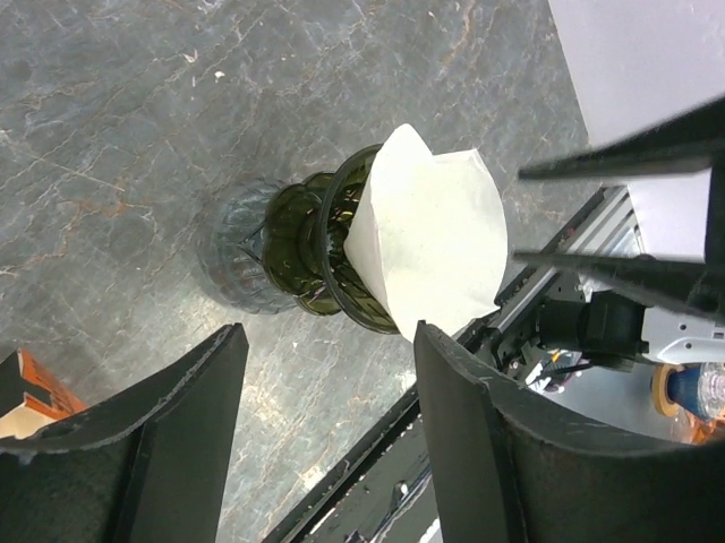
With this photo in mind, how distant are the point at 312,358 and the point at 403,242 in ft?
0.799

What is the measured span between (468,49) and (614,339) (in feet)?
1.191

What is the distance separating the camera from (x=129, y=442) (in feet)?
0.211

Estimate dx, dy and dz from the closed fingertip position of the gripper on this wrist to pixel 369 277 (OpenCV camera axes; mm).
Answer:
(14, -16, 83)

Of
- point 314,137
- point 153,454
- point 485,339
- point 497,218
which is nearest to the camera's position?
point 153,454

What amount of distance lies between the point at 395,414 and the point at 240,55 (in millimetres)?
371

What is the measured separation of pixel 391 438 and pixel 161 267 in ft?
0.954

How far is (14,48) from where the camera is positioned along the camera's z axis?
0.299 metres

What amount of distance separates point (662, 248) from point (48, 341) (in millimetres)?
871

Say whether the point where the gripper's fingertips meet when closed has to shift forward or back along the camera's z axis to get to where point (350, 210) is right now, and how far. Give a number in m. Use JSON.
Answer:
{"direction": "forward", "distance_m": 0.106}

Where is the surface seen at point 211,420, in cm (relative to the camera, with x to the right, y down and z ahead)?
(-3.3, 3.3, 10.6)

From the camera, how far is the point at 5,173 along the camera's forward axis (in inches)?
11.70

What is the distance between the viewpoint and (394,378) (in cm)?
50.7

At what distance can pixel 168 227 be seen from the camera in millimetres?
362

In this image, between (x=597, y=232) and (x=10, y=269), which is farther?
(x=597, y=232)

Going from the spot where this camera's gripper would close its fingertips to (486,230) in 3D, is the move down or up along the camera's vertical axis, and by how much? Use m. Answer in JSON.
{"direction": "up", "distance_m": 0.041}

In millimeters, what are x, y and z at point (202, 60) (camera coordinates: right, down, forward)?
(-126, -167, 377)

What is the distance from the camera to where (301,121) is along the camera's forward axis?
1.424 feet

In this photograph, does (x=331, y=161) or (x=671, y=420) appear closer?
(x=331, y=161)

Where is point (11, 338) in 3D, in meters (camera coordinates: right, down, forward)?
(-0.227, 0.044, 0.301)

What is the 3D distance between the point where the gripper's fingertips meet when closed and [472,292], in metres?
0.121

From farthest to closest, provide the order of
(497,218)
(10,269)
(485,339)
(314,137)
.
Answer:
(485,339), (314,137), (10,269), (497,218)

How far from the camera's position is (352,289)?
25.1cm

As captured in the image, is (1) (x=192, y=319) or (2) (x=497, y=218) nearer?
(2) (x=497, y=218)

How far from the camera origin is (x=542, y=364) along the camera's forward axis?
0.657 meters

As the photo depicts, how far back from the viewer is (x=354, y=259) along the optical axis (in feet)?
0.793

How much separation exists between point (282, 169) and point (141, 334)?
0.180 m
